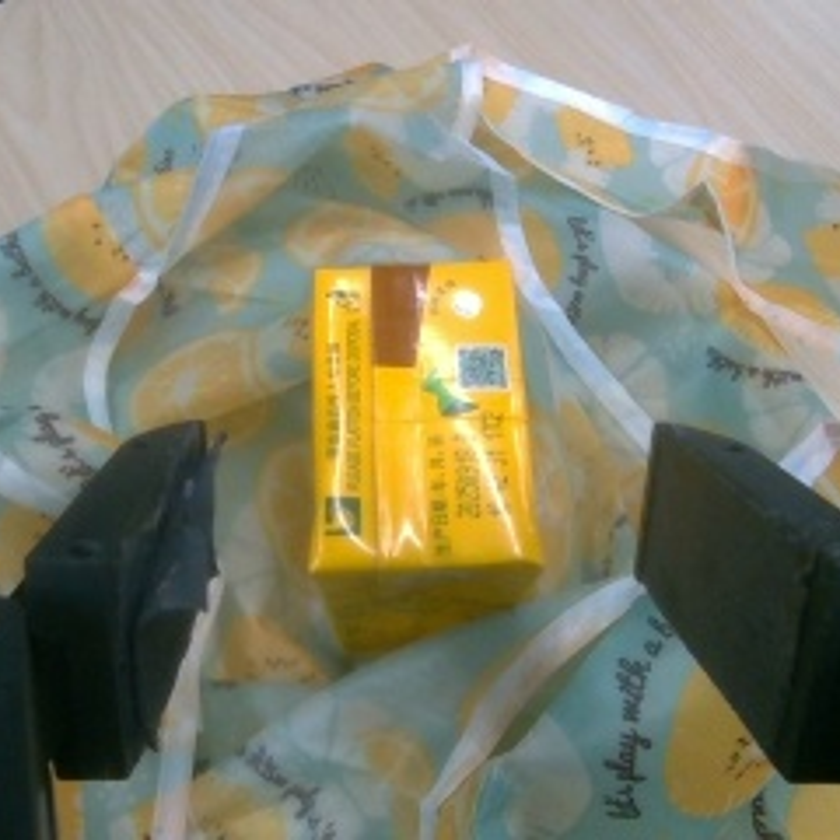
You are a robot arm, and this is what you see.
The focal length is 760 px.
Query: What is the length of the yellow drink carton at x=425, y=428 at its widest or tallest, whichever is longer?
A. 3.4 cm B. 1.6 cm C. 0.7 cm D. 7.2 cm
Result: D. 7.2 cm
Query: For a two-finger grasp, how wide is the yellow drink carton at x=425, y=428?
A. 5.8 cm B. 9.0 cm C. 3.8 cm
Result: C. 3.8 cm
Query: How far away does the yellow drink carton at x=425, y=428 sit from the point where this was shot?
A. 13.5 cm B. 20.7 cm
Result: A. 13.5 cm
